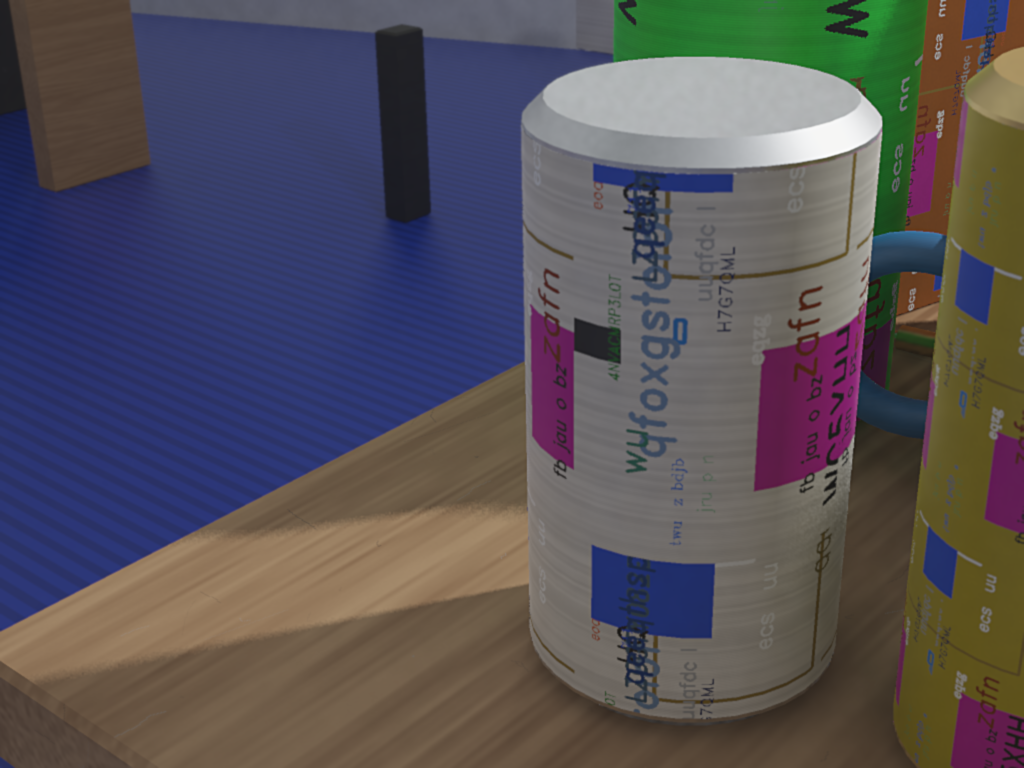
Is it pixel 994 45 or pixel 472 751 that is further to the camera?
pixel 994 45

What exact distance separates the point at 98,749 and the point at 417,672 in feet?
0.220

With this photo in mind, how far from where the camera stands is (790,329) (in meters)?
0.259

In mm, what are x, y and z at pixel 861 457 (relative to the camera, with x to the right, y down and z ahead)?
(94, 20, 398)

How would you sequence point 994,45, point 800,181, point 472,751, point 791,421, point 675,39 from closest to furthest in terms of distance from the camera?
1. point 800,181
2. point 791,421
3. point 472,751
4. point 675,39
5. point 994,45

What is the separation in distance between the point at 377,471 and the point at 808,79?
0.557ft

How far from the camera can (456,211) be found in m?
2.632

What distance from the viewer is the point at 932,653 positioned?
268 millimetres

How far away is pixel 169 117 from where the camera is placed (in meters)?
3.241

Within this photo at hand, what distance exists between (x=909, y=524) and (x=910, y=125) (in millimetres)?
102

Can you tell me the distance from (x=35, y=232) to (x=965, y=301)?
99.02 inches

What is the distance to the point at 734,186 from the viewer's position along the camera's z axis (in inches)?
9.64

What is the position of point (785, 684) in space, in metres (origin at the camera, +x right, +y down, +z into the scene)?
(0.055, 0.060, 0.295)

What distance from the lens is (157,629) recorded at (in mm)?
332

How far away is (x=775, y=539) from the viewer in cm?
27.8

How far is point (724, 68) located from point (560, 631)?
117mm

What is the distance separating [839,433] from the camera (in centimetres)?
27.9

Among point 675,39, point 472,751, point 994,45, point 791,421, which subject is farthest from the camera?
point 994,45

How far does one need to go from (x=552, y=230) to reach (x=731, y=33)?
0.114 m

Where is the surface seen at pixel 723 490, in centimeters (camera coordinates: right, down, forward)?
(3.9, 1.9, 27.0)

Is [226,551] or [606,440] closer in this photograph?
[606,440]

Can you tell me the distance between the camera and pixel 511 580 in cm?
34.8
